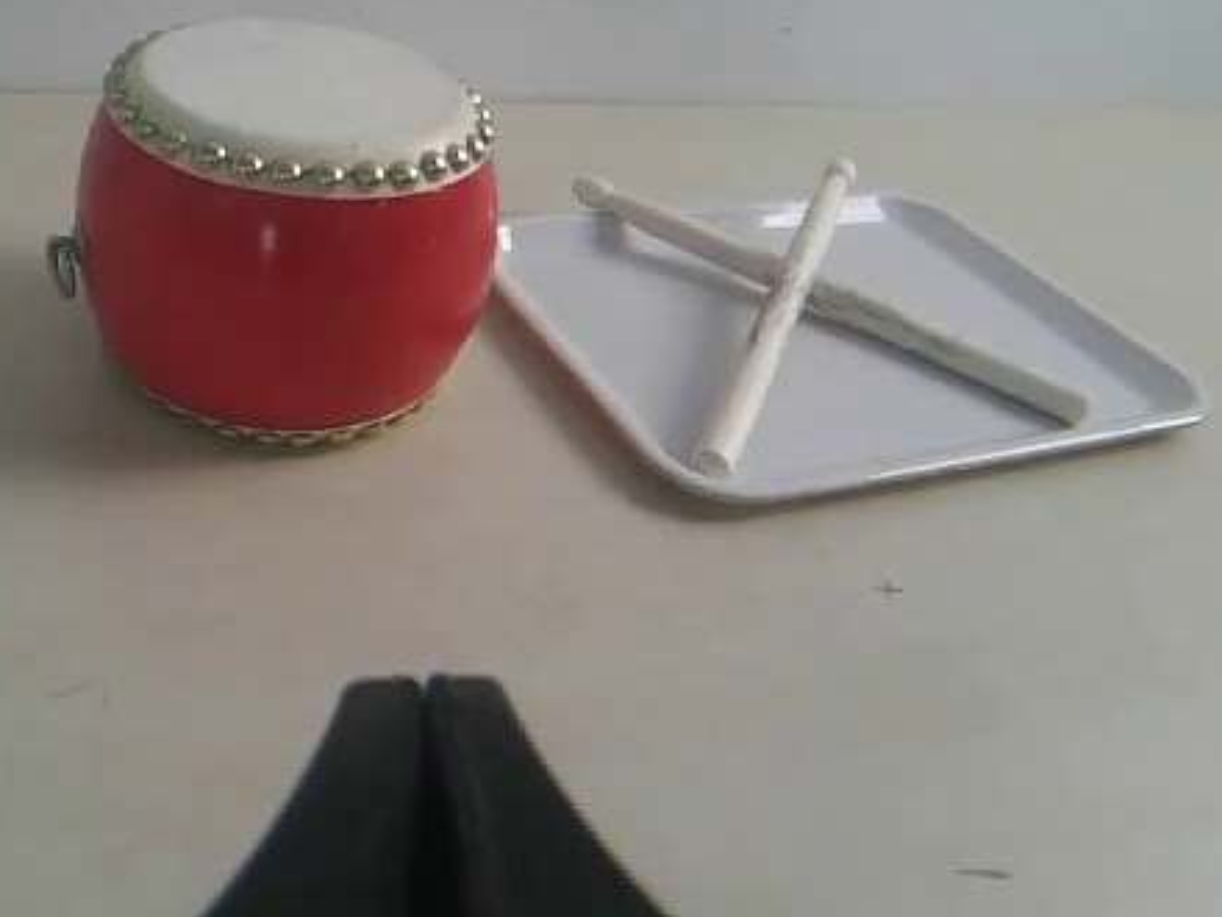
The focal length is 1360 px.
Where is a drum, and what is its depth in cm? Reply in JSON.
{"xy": [281, 245], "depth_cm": 39.1}
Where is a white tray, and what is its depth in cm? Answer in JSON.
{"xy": [640, 320], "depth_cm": 54.4}
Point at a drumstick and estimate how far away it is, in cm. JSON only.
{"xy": [837, 301], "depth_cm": 56.0}
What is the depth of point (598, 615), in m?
0.398
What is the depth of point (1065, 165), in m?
0.764
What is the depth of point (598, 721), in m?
0.364
